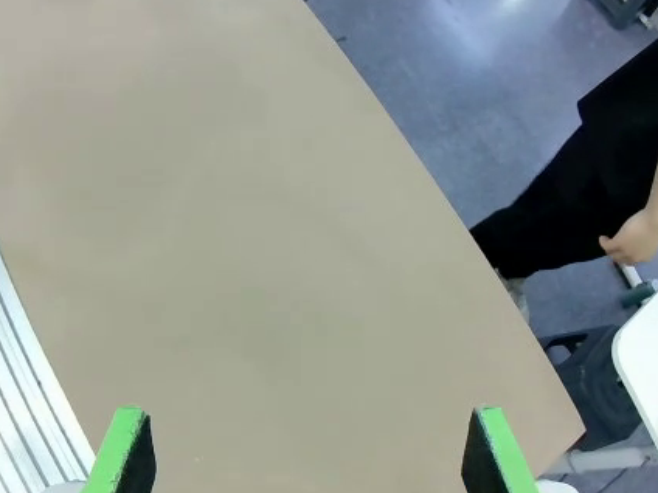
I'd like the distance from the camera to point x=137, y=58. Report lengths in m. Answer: 0.790 m or so.
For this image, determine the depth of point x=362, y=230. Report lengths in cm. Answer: The camera is 77.7 cm from point x=362, y=230.
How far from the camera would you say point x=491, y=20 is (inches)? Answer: Estimated at 94.7 in.
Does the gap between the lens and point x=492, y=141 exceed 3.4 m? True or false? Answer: False
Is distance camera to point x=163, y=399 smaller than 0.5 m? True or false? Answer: False
